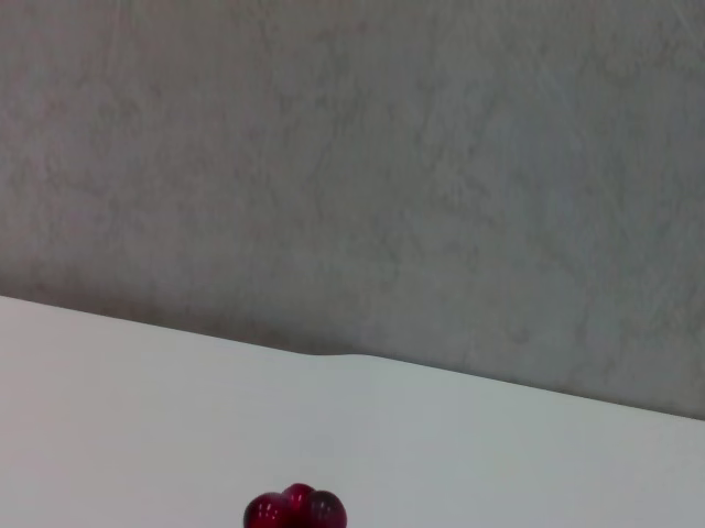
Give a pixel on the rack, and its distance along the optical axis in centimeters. No rack in view.
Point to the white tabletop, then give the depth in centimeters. (x=353, y=440), 44.2 cm
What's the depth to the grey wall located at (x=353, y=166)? Approximately 52.1 cm.
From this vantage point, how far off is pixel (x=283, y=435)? Approximately 43.7 cm.
